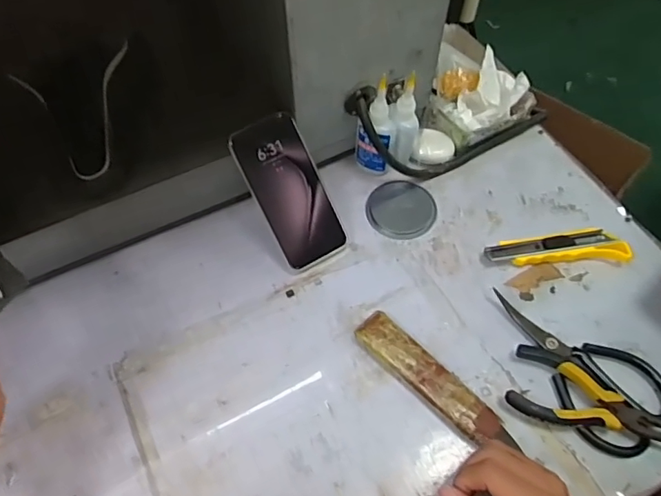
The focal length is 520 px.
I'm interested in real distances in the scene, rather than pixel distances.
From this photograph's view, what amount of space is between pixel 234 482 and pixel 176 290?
0.215 metres

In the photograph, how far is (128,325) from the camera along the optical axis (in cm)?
55.5

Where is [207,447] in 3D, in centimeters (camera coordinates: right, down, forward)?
(-11.8, 19.0, 48.9)

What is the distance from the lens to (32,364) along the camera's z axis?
0.531 metres

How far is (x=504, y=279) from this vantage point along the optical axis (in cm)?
58.3

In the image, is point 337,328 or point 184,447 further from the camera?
point 337,328

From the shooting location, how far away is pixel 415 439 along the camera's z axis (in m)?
0.489

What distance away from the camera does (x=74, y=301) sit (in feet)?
1.865

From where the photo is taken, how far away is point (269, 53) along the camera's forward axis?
20.83 inches

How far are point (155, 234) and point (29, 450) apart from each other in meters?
0.262

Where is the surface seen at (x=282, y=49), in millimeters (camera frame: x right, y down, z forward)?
(-46, -189, 499)

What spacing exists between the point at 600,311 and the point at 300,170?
1.165 feet

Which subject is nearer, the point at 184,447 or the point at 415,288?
the point at 184,447

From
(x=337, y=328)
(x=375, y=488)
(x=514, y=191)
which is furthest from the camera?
(x=514, y=191)

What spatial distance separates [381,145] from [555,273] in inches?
9.52

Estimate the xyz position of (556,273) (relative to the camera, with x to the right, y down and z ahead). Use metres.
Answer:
(0.251, 0.029, 0.585)

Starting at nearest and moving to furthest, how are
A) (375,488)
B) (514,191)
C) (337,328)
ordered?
(375,488) → (337,328) → (514,191)

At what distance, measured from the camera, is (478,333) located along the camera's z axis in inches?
21.60

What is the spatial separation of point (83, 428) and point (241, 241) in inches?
10.03

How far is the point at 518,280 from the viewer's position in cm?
58.1

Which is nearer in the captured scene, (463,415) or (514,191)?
(463,415)

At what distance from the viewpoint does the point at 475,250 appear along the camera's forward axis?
0.600 m

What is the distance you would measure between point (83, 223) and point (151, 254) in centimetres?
8.1
